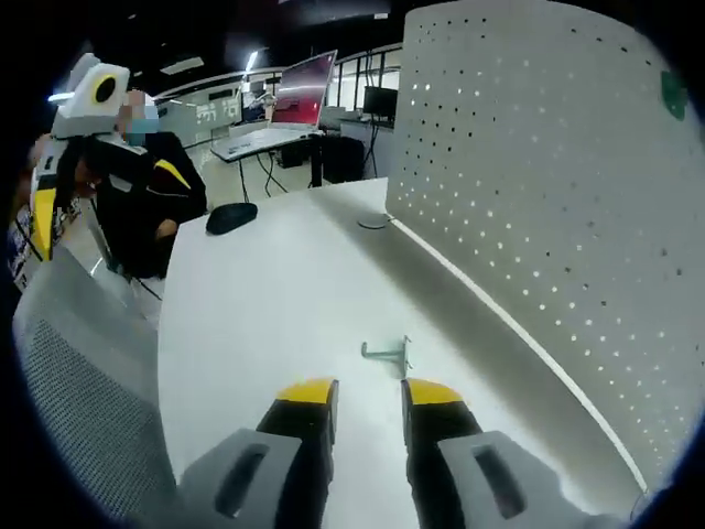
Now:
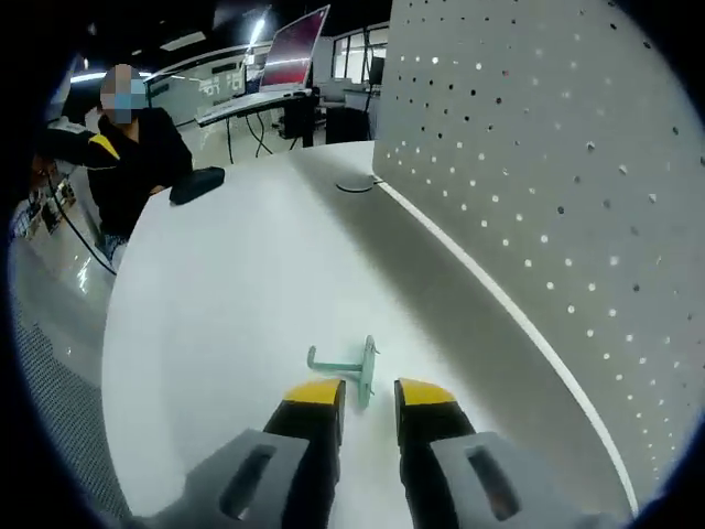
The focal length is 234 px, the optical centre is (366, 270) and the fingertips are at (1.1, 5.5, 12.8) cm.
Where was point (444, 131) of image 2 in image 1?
[448, 170]
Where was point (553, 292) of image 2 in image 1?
[545, 311]
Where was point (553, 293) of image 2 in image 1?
[545, 312]
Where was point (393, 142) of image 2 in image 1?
[404, 188]
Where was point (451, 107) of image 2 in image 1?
[454, 146]
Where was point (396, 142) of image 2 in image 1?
[406, 188]
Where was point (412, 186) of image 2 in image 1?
[420, 224]
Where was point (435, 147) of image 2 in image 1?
[439, 193]
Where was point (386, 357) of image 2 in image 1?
[416, 348]
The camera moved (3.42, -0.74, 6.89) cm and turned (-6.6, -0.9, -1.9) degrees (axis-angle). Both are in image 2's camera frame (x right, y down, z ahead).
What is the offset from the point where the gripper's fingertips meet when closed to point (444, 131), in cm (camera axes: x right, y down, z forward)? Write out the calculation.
Match in image 1: (448, 170)
Lens distortion: too large to triangulate
Depth ≈ 17.7 cm
Right of the camera ≈ 7.1 cm
Down from the camera ≈ -12.7 cm
Offset = (right, down, depth) - fingertips = (7.1, -12.7, 17.7) - (1.1, 5.5, 12.8) = (6.0, -18.2, 4.9) cm
If I closed now, would that point be between the fingertips? no
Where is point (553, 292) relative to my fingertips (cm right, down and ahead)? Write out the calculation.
Match in image 1: (545, 311)
Lens distortion: too large to triangulate
Depth ≈ 13.3 cm
Right of the camera ≈ 14.0 cm
Down from the camera ≈ 1.6 cm
Offset = (right, down, depth) - fingertips = (14.0, 1.6, 13.3) - (1.1, 5.5, 12.8) = (12.9, -3.9, 0.5) cm
If I closed now, would that point be between the fingertips? no
